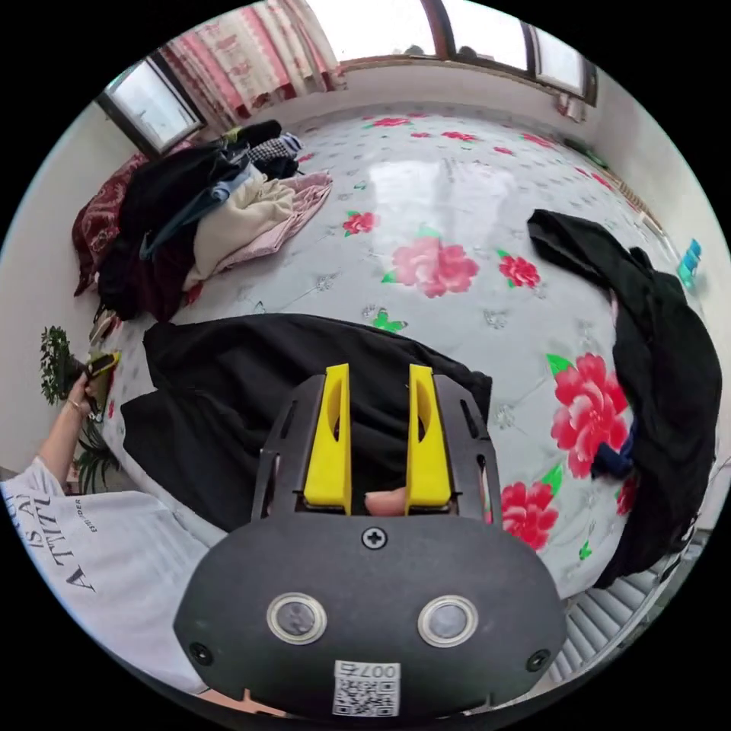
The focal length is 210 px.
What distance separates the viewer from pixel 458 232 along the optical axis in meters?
0.39

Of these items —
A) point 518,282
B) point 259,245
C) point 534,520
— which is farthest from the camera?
point 259,245

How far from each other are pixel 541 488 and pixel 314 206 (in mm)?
802

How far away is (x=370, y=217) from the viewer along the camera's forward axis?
0.44m

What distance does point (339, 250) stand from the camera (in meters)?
0.43

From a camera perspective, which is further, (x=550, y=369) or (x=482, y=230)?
(x=482, y=230)

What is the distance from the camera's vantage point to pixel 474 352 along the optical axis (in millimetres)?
321

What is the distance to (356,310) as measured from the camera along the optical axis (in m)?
0.38

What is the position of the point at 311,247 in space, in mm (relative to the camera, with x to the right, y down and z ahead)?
(-130, -292, 446)

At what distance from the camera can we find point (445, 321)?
0.34 meters

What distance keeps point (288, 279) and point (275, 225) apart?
184 millimetres

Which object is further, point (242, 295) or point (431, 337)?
point (242, 295)

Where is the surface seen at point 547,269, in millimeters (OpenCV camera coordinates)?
(393, -223, 331)

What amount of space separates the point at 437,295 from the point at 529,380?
216 millimetres

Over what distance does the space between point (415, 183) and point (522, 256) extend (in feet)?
1.21

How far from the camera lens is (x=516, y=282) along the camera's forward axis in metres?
0.34

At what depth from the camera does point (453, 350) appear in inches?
12.90

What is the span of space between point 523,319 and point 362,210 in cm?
45.1

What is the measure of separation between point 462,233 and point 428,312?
0.23 meters

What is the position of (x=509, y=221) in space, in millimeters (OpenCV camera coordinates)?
(353, -372, 377)

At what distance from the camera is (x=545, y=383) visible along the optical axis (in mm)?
285

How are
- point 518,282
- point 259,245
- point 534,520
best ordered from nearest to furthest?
point 534,520, point 518,282, point 259,245

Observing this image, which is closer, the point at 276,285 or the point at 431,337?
the point at 431,337
